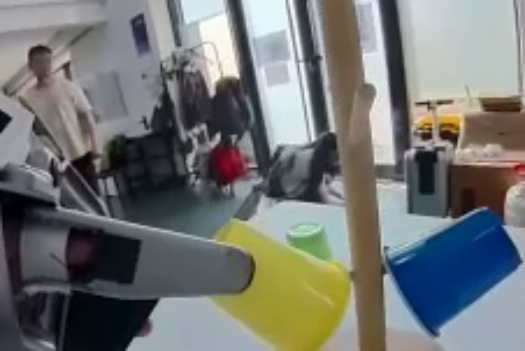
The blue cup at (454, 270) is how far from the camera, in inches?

The depth is 8.1 inches.

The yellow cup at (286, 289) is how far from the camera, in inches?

The depth is 7.4 inches.

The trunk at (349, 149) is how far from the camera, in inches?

The depth is 7.8 inches.

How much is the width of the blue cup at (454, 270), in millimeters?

I'd put it at 51 millimeters.

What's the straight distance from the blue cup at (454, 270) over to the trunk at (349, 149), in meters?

Somewhere around 0.100 meters.

